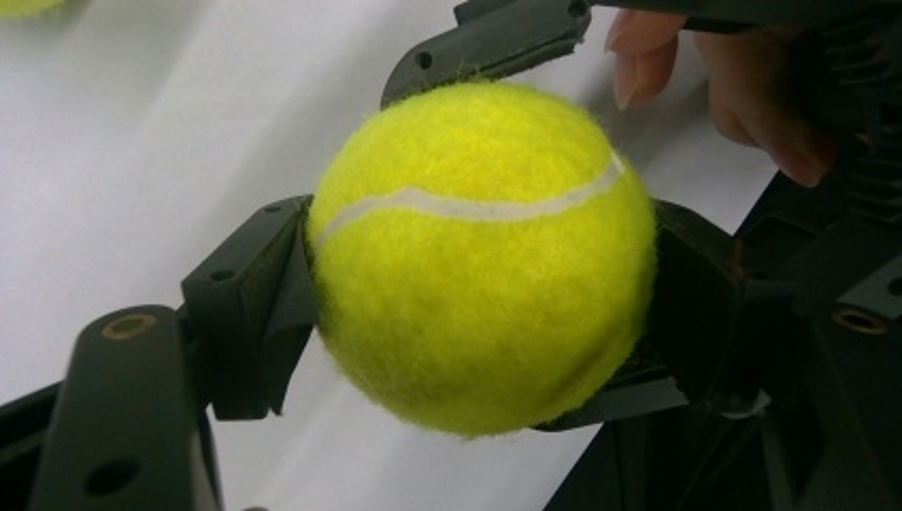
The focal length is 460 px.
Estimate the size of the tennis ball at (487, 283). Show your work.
Physical size ~ 5.2 cm
Endpoints: (460, 86), (508, 430)
Apparent size = sqrt((508 - 460)**2 + (430 - 86)**2) = 347 px
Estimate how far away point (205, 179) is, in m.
0.15
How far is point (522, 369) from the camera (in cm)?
6.3
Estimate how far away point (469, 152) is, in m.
0.06
